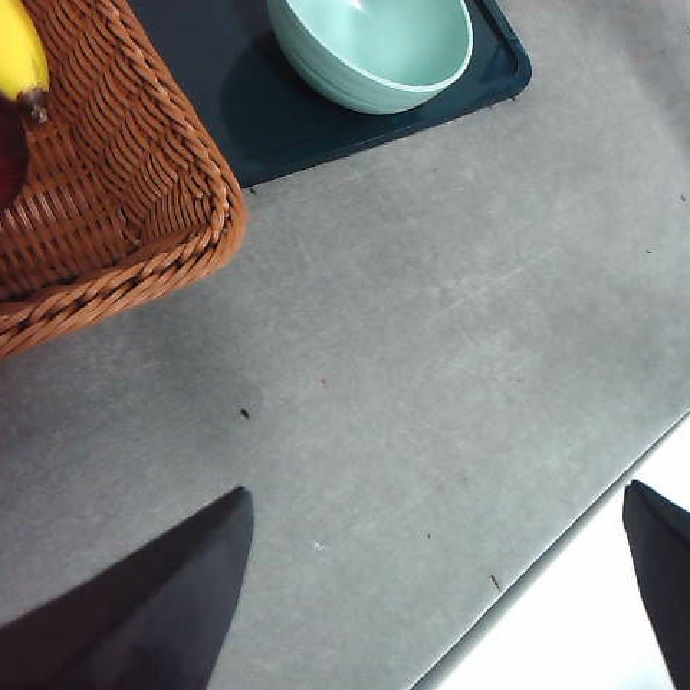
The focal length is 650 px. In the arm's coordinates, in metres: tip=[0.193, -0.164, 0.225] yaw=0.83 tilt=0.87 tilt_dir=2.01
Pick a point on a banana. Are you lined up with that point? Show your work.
Banana: at (6, 49)
Going straight down, the gripper lands at: (253, 585)
Offset right in the image ≈ -0.134 m
Offset up in the image ≈ 0.196 m
Image right, in the arm's axes = (cos(yaw), sin(yaw)) = (cos(0.83), sin(0.83)) = (0.675, 0.738)
Image up, in the arm's axes = (-sin(yaw), cos(yaw)) = (-0.738, 0.675)
Move = offset right * image right + offset up * image up = -0.134 * (0.675, 0.738) + 0.196 * (-0.738, 0.675) = (-0.235, 0.033) m
New position = tip + move = (0.193, -0.164) + (-0.235, 0.033) = (-0.042, -0.131) m
Distance to move = sqrt((-0.235)^2 + 0.033^2) = 0.237 m
Lined up (within 0.02 m)? 0.237 >= 0.02, so no
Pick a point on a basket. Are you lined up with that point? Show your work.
Basket: at (128, 212)
Going straight down, the gripper lands at: (253, 585)
Offset right in the image ≈ -0.080 m
Offset up in the image ≈ 0.159 m
Image right, in the arm's axes = (cos(yaw), sin(yaw)) = (cos(0.83), sin(0.83)) = (0.675, 0.738)
Image up, in the arm's axes = (-sin(yaw), cos(yaw)) = (-0.738, 0.675)
Move = offset right * image right + offset up * image up = -0.080 * (0.675, 0.738) + 0.159 * (-0.738, 0.675) = (-0.171, 0.048) m
New position = tip + move = (0.193, -0.164) + (-0.171, 0.048) = (0.022, -0.116) m
Distance to move = sqrt((-0.171)^2 + 0.048^2) = 0.178 m
Lined up (within 0.02 m)? 0.178 >= 0.02, so no
